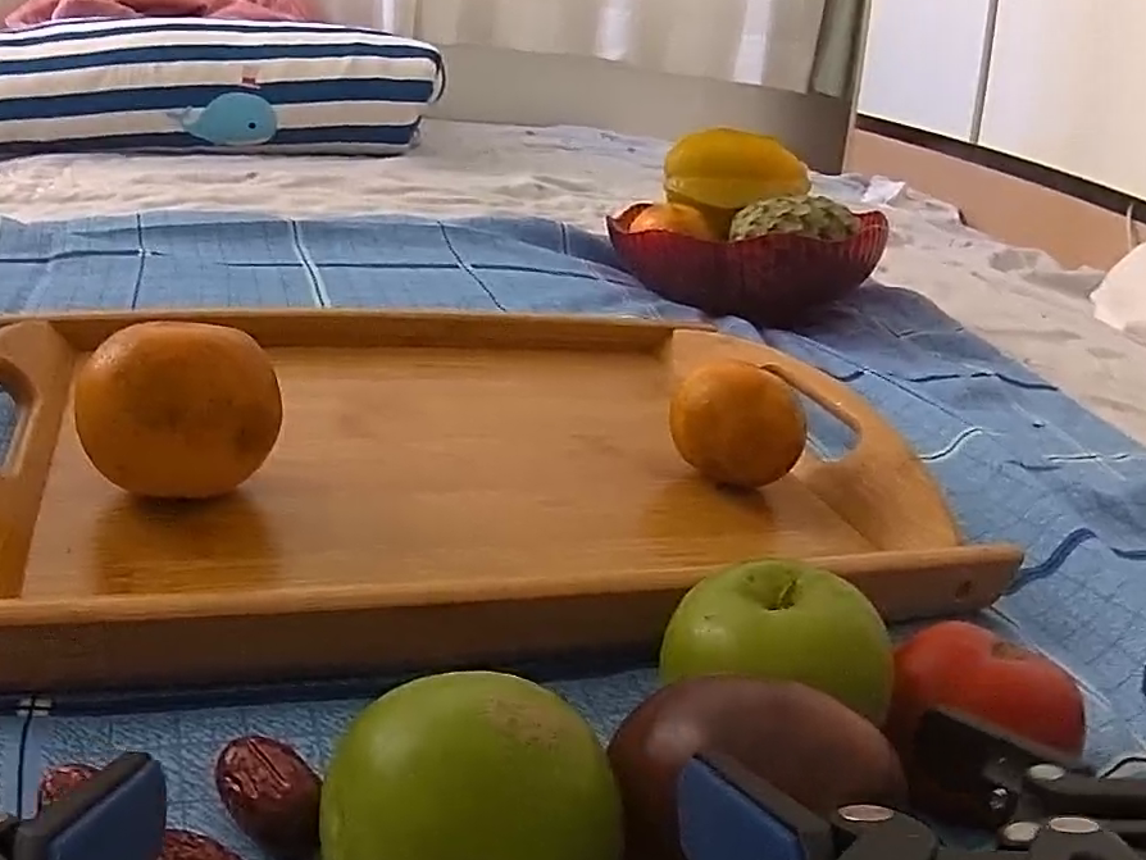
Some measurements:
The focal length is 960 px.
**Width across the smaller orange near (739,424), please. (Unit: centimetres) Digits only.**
5.3

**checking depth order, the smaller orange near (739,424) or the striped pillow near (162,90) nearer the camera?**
smaller orange

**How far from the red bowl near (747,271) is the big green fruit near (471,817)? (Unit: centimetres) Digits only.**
55.0

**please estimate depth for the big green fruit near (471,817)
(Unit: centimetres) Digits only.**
15.7

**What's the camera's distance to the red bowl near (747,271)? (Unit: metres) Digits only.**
0.613

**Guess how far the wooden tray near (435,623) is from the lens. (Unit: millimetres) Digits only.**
247

